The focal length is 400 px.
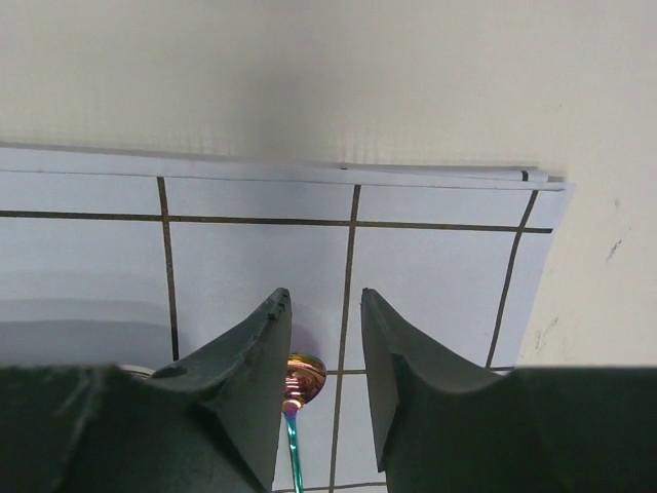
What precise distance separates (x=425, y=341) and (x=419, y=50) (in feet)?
0.410

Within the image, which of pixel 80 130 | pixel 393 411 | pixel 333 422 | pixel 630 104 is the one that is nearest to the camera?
pixel 393 411

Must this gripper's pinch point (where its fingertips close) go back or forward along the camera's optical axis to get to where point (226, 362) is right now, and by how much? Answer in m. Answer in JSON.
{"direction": "back", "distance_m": 0.069}

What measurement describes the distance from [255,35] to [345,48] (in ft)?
0.118

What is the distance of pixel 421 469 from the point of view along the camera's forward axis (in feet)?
0.214

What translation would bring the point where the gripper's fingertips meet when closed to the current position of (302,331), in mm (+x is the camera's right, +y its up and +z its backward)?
(-12, -23, -51)

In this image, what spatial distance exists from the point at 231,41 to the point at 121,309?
0.127 meters

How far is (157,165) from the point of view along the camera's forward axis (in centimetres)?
16.5

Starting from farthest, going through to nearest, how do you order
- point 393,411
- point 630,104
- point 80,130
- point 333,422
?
point 333,422, point 630,104, point 80,130, point 393,411

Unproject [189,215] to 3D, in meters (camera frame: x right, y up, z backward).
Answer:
(-0.061, 0.015, -0.174)

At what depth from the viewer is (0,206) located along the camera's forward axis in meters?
0.163

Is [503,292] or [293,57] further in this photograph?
[503,292]

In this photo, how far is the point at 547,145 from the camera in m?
0.183

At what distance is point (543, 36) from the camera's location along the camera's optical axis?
167 millimetres

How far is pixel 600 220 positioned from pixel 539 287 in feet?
0.146

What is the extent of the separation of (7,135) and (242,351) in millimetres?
146

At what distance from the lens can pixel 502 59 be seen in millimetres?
168

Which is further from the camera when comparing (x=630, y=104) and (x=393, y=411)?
(x=630, y=104)

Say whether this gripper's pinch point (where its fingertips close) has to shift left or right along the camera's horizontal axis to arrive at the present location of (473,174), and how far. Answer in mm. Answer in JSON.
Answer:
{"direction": "right", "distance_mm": 67}

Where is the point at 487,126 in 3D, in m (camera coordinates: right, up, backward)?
(0.070, 0.055, -0.177)

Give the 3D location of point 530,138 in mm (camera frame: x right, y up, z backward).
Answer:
(91, 51, -181)

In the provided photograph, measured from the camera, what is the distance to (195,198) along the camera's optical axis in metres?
0.171

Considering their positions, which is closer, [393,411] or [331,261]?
[393,411]

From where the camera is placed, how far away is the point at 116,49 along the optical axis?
5.91 inches

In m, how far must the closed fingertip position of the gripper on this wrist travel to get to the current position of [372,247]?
0.049

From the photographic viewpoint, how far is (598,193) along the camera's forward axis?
19.5 centimetres

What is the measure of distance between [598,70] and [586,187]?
0.172 ft
